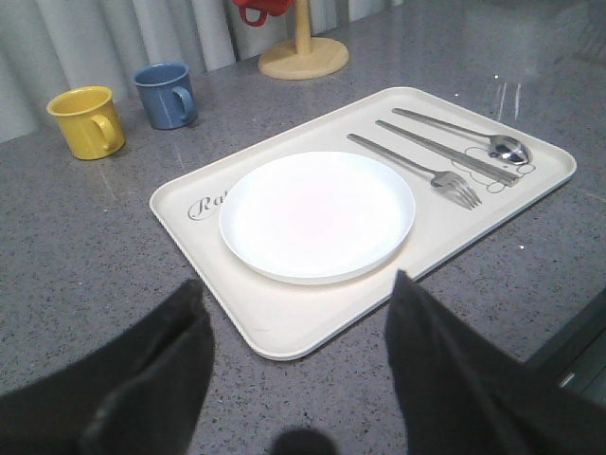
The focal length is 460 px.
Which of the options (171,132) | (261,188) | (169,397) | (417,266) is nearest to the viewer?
(169,397)

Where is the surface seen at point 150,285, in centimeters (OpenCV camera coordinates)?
(-13.5, 7.0, 41.0)

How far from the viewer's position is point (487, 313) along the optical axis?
0.352 metres

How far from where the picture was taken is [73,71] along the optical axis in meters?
0.672

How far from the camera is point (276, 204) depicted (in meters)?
0.473

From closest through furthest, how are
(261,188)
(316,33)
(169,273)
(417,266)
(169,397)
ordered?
(169,397) < (417,266) < (169,273) < (261,188) < (316,33)

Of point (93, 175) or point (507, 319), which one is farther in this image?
point (93, 175)

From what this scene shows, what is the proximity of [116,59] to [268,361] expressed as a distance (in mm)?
565

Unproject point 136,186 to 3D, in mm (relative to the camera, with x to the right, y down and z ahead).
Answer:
(-192, -23, 535)

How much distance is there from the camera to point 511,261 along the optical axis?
389mm

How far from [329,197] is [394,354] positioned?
362 millimetres

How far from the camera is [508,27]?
2.583ft

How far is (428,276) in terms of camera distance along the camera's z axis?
1.267ft

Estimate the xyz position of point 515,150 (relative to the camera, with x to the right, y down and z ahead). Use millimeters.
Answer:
(228, -61, 504)

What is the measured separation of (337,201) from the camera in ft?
1.528

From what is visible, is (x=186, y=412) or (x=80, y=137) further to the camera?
(x=80, y=137)

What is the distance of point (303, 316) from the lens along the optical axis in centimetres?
36.5

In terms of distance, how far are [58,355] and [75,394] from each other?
34.5 cm

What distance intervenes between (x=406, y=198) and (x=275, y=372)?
0.203 meters

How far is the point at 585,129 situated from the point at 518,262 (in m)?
0.236

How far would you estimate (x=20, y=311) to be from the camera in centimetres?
40.3

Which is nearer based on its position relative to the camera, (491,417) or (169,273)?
(491,417)

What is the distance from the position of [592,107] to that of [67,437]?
642mm
